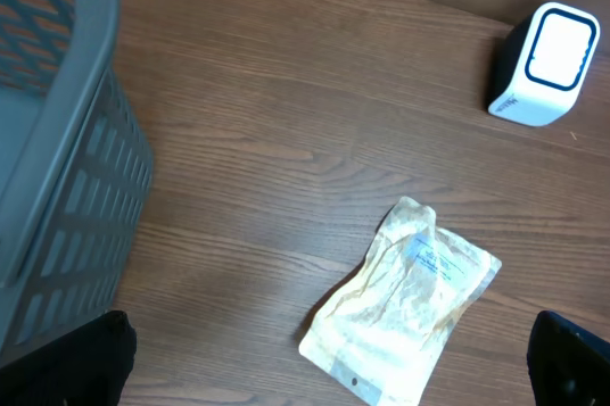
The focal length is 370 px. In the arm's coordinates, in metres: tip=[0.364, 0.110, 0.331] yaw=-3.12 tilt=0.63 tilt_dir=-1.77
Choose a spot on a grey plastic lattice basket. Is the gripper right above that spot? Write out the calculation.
Grey plastic lattice basket: pixel (51, 159)
Going straight down, the gripper lands at: (264, 277)
Offset right in the picture ≈ -0.104 m
Offset up in the picture ≈ 0.060 m
Picture right, in the arm's axes = (cos(yaw), sin(yaw)) = (cos(-3.12), sin(-3.12)) = (-1.000, -0.022)
Picture up, in the arm's axes = (-sin(yaw), cos(yaw)) = (0.022, -1.000)
Move = offset right * picture right + offset up * picture up = -0.104 * (-1.000, -0.022) + 0.060 * (0.022, -1.000) = (0.105, -0.058) m
Goal = tip + move = (0.364, 0.110) + (0.105, -0.058) = (0.469, 0.052) m
Distance to move = sqrt(0.105^2 + (-0.058)^2) = 0.120 m
Lined up (within 0.02 m)? 0.120 >= 0.02, so no
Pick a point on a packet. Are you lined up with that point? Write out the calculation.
Packet: pixel (382, 326)
Going straight down, the gripper lands at: (264, 277)
Offset right in the picture ≈ 0.132 m
Offset up in the picture ≈ -0.053 m
Picture right, in the arm's axes = (cos(yaw), sin(yaw)) = (cos(-3.12), sin(-3.12)) = (-1.000, -0.022)
Picture up, in the arm's axes = (-sin(yaw), cos(yaw)) = (0.022, -1.000)
Move = offset right * picture right + offset up * picture up = 0.132 * (-1.000, -0.022) + (-0.053) * (0.022, -1.000) = (-0.133, 0.050) m
Goal = tip + move = (0.364, 0.110) + (-0.133, 0.050) = (0.231, 0.160) m
Distance to move = sqrt((-0.133)^2 + 0.050^2) = 0.142 m
Lined up (within 0.02 m)? 0.142 >= 0.02, so no
